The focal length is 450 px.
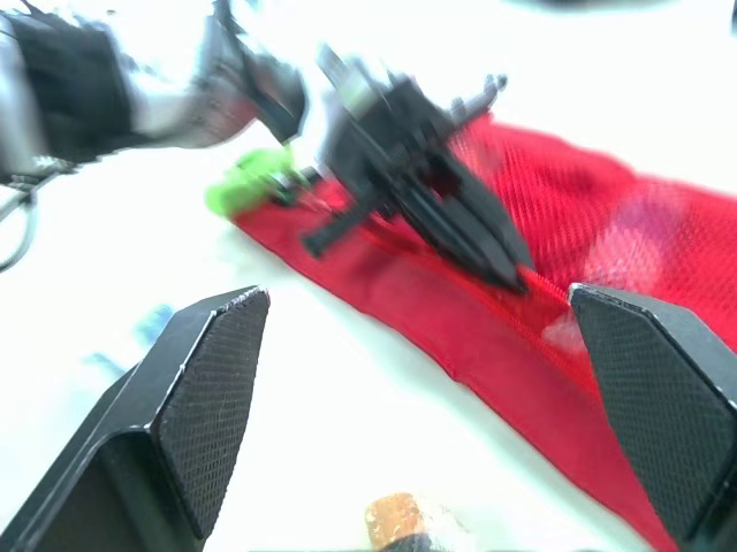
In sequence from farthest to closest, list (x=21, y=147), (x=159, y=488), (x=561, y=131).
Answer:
1. (x=561, y=131)
2. (x=21, y=147)
3. (x=159, y=488)

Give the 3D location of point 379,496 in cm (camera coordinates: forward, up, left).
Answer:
(16.8, -8.4, -0.3)

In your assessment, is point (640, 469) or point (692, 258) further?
point (692, 258)

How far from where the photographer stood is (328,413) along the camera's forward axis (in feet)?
0.653

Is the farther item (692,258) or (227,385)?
(692,258)

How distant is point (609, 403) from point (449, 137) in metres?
0.143

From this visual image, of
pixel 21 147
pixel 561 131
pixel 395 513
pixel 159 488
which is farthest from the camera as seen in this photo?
pixel 561 131

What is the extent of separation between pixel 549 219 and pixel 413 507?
0.495 feet

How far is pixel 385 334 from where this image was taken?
22.2cm

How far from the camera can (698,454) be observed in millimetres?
63

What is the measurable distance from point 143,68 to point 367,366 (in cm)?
17.4

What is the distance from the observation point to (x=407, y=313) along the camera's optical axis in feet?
0.725

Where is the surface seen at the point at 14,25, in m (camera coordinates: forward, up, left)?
(0.182, 0.103, 0.146)

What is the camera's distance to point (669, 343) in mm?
69

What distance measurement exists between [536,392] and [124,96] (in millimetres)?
223

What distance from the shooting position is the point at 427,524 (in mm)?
150

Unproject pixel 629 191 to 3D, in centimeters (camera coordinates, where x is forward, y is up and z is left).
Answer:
(22.9, 4.4, -13.4)

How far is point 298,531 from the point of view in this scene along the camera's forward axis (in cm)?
16.5

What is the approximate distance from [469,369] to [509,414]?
26mm

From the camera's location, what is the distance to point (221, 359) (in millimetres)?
75

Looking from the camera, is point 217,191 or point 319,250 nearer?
point 319,250

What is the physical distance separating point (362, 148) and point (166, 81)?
3.95 inches

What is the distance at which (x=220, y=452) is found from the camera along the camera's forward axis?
73 millimetres
